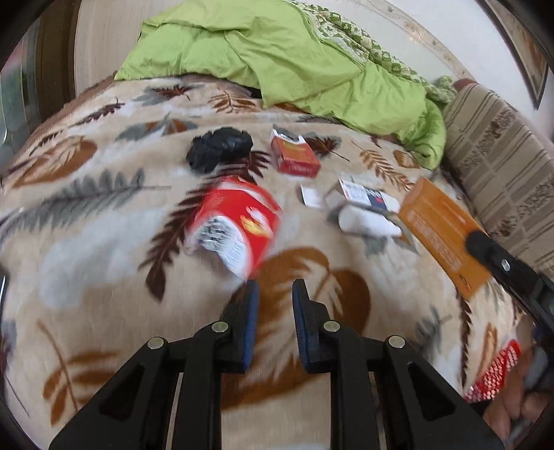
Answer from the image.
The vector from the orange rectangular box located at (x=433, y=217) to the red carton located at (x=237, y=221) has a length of 16.0 cm.
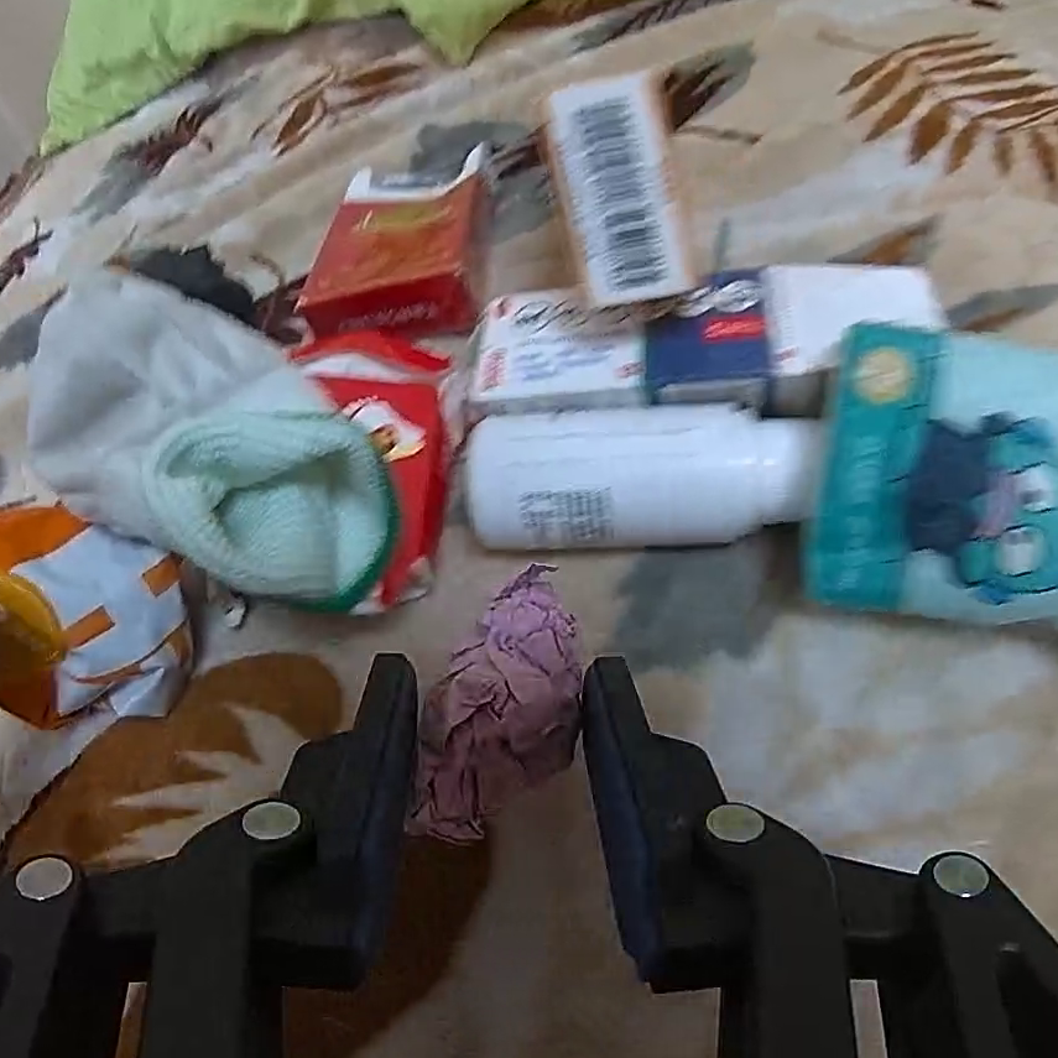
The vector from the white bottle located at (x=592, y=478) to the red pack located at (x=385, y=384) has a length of 6.9 cm.
